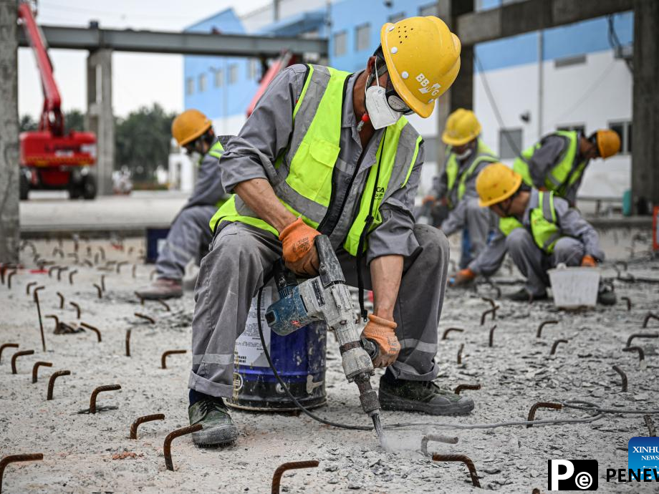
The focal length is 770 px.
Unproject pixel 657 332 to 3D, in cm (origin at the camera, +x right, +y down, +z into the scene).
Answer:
(201, 52, 476)

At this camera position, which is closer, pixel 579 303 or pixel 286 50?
pixel 579 303

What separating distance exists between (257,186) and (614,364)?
2228 mm

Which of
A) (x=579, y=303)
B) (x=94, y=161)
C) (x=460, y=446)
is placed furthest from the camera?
(x=94, y=161)

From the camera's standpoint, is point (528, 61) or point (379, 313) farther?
point (528, 61)

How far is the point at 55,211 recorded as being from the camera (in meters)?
16.0

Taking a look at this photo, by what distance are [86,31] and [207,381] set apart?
22946 mm

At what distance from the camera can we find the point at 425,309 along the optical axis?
3.21m

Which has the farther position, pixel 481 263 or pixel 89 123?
pixel 89 123

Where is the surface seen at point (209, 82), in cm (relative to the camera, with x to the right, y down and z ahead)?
(-730, -1000, 4690)

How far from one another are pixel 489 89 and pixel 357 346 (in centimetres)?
2502

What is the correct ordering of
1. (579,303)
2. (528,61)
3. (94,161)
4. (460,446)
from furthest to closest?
(528,61) > (94,161) > (579,303) > (460,446)

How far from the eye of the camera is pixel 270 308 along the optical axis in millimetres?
2964

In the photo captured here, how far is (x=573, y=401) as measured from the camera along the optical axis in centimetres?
330

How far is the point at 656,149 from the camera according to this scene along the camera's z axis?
1250cm

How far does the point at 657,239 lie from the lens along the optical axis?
8.64 meters

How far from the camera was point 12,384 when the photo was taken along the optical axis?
3539 mm

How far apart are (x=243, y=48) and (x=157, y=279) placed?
19.4 m

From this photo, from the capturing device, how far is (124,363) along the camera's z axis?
4.06m

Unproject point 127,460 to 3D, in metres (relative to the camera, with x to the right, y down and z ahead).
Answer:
(-0.69, 0.73, 2.61)

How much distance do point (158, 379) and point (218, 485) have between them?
145 cm

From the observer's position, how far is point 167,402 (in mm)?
3369

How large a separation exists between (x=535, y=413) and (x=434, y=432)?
19.8 inches
